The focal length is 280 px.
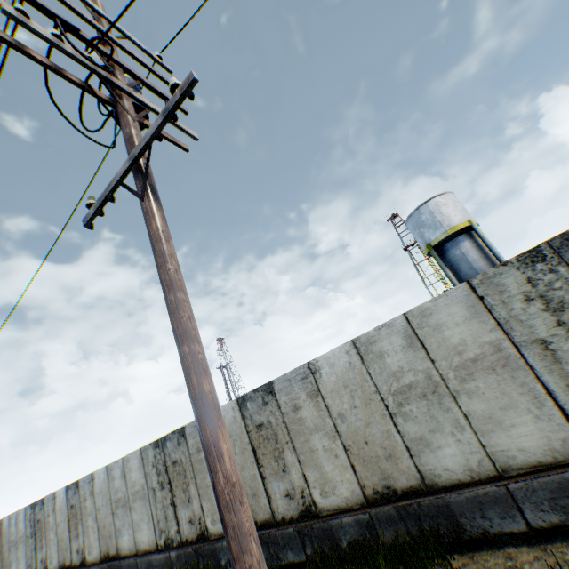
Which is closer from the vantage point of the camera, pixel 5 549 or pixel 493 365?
pixel 493 365

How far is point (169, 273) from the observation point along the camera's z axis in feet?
8.82

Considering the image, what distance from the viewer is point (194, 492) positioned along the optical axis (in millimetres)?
8125

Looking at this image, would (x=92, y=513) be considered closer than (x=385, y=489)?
No

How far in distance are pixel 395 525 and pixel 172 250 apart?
6.18 metres

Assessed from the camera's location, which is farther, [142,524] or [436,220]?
[436,220]

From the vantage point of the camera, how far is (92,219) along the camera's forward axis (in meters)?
3.66

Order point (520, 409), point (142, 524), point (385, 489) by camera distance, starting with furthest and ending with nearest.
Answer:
point (142, 524) → point (385, 489) → point (520, 409)

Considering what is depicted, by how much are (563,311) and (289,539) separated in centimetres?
697

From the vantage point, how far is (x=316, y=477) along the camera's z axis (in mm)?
6172

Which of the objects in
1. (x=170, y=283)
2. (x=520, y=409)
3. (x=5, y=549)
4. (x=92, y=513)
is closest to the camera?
(x=170, y=283)

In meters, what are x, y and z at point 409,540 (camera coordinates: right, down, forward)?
(2.22, 4.54, 5.06)

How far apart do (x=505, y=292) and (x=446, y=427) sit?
252cm

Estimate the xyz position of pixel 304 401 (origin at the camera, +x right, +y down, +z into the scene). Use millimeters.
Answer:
(461, 2694, 6555)

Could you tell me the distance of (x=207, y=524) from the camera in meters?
7.71

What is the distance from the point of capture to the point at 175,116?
9.34 ft

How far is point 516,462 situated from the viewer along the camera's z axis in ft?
14.5

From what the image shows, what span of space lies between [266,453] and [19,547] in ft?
57.1

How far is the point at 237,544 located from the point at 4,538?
2364cm

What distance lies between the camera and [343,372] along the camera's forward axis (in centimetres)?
612

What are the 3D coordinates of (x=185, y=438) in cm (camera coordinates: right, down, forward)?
(-299, 466, 859)

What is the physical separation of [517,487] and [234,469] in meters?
4.87

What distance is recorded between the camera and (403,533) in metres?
5.12
